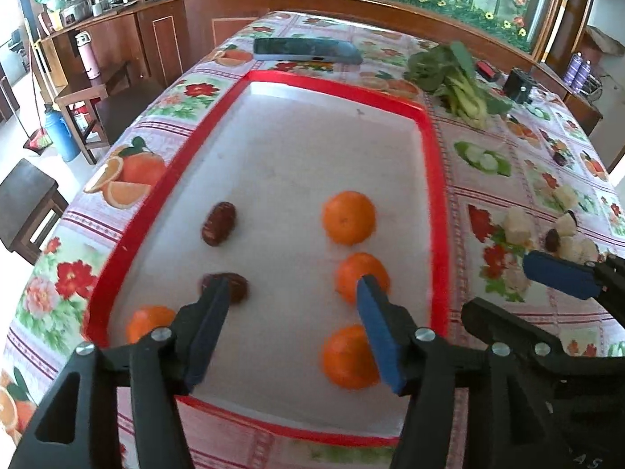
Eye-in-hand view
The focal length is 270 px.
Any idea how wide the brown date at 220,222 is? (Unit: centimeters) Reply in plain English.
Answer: Somewhere near 1.8 centimeters.
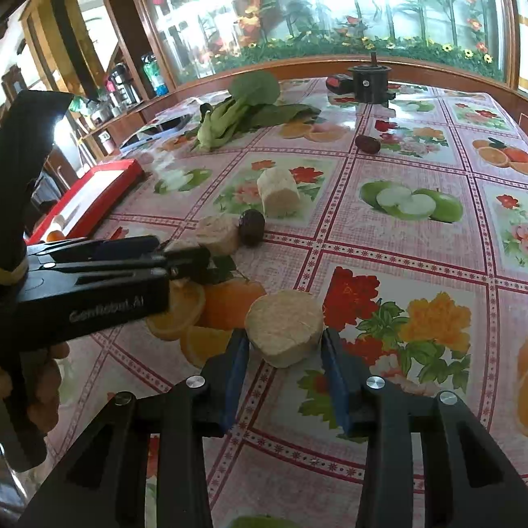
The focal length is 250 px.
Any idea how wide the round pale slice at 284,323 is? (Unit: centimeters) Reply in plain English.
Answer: Somewhere near 3.5 centimeters.
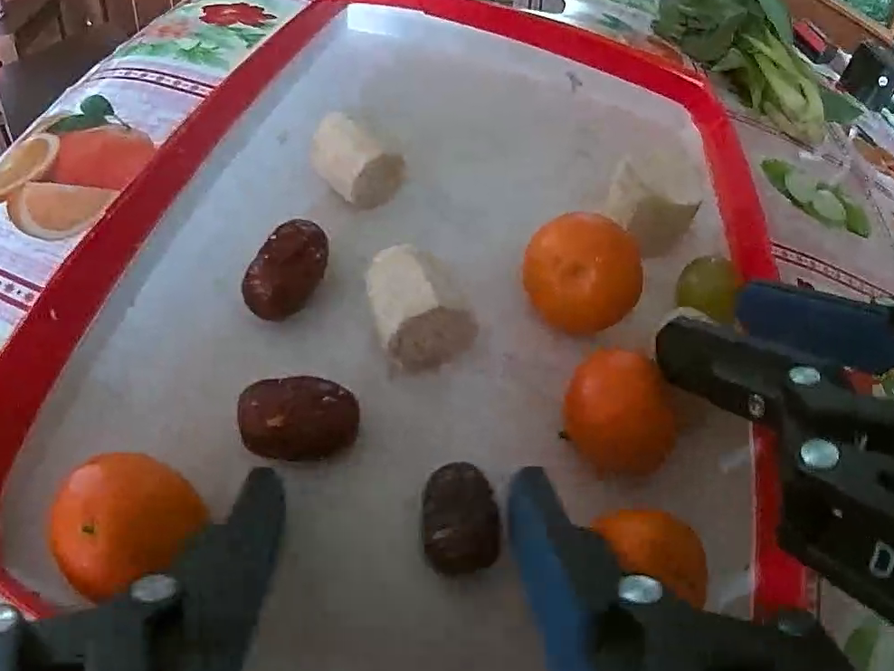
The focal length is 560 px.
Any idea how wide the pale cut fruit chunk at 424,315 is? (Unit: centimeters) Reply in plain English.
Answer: Somewhere near 2.3 centimeters.
